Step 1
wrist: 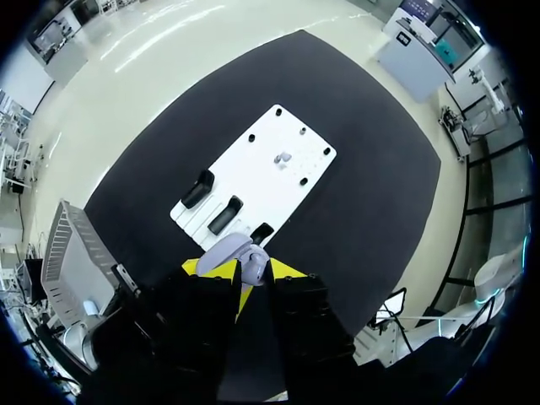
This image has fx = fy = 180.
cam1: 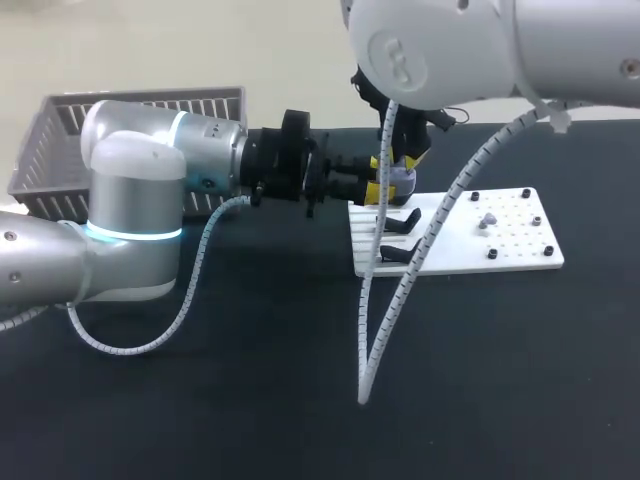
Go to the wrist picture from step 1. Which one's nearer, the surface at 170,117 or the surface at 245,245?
surface at 245,245
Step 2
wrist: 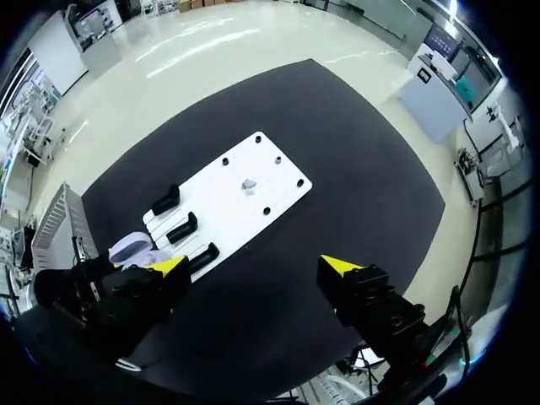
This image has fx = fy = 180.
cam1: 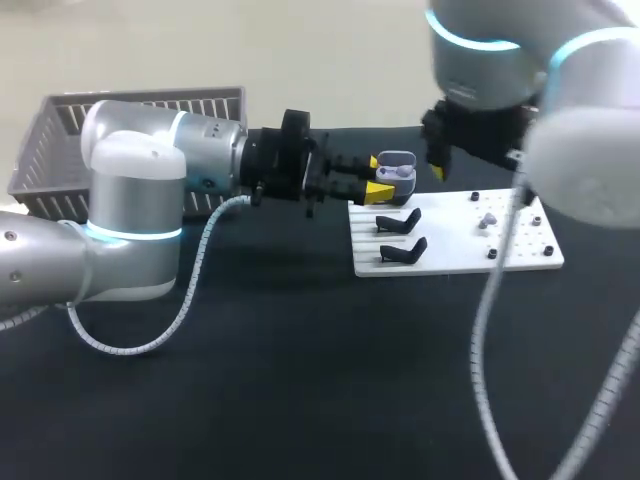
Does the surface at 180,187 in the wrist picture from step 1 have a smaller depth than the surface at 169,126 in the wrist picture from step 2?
Yes.
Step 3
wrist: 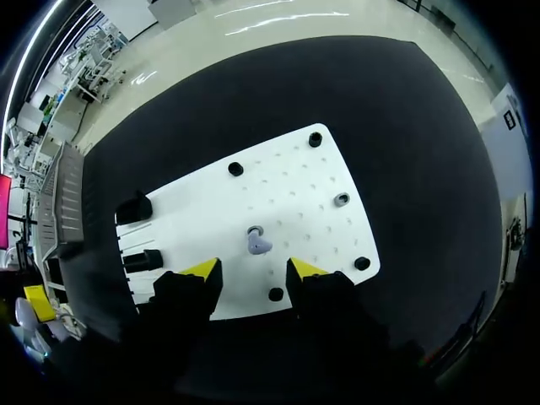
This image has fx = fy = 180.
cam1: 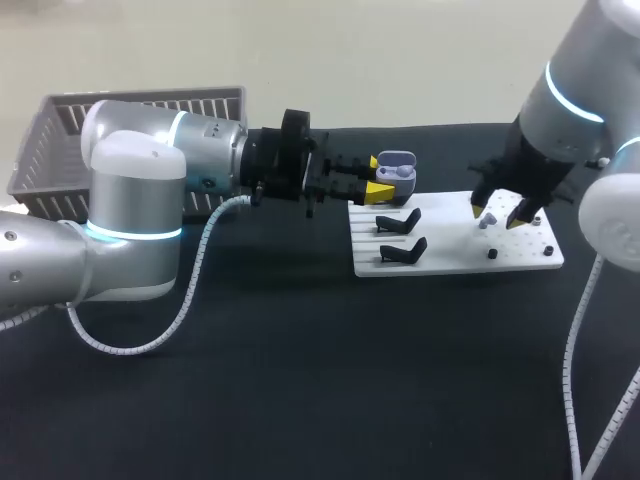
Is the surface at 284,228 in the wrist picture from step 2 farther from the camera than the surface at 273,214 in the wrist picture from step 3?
Yes.
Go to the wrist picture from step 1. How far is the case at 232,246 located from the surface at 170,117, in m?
0.335
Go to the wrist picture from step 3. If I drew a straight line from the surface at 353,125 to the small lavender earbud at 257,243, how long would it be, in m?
0.155
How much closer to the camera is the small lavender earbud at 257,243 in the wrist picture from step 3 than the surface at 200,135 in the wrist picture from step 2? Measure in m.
0.228
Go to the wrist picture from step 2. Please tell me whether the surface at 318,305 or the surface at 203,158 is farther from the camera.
surface at 203,158
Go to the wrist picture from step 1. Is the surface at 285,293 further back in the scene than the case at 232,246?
No.
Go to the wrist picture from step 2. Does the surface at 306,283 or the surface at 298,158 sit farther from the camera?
surface at 298,158
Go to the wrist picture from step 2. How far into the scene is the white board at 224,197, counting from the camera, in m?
0.313
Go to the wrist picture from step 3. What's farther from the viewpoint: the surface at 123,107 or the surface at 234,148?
surface at 123,107
